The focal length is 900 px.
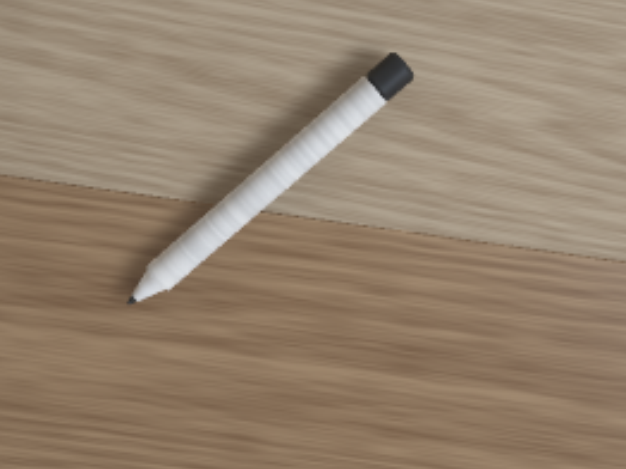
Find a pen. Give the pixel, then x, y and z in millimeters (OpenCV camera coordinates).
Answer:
[275, 175], at (-10, -16, 243)

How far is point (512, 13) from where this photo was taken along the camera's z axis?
0.246m

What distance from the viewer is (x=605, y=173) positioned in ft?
0.839

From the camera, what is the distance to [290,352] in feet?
0.868

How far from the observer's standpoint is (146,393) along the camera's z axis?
267 mm

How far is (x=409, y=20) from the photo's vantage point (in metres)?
0.246

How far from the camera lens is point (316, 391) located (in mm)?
267

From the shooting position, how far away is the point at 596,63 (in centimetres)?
24.9
